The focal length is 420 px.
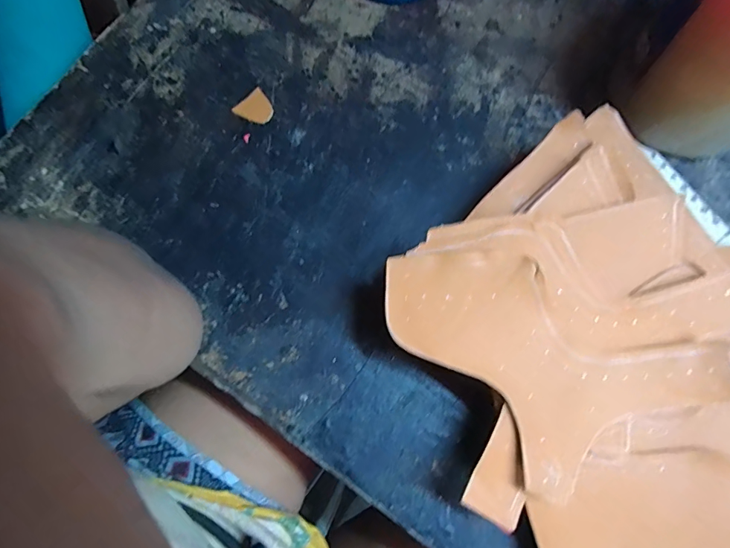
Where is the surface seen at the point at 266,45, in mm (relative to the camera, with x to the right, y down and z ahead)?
(-81, -186, 337)

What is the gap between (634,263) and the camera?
0.856ft

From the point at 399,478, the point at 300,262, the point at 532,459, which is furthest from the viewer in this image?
the point at 300,262

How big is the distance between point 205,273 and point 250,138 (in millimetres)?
110

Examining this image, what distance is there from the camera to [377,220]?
0.31m

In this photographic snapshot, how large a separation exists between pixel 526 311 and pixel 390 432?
0.372 ft

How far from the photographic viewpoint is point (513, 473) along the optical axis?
24.0 cm

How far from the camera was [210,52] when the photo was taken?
33.3 centimetres

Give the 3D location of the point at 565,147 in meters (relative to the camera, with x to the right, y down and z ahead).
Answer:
(0.128, -0.081, 0.277)

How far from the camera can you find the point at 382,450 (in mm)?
267

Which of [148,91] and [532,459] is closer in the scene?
[532,459]

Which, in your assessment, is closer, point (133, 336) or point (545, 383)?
point (133, 336)

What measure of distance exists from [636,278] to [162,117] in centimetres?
34.8

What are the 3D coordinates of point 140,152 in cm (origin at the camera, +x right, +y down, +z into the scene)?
(-17.3, -9.3, 31.1)

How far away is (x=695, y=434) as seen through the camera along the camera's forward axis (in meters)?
0.25

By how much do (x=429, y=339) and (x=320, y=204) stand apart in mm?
132

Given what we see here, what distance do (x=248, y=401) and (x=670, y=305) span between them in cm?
26.4

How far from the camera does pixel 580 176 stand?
26.7cm

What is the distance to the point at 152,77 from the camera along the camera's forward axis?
325mm

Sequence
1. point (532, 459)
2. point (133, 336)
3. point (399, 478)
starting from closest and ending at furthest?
point (133, 336), point (532, 459), point (399, 478)

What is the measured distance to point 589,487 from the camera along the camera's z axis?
0.813 ft

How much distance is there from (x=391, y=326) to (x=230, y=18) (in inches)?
11.43

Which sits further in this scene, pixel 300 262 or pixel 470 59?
pixel 470 59
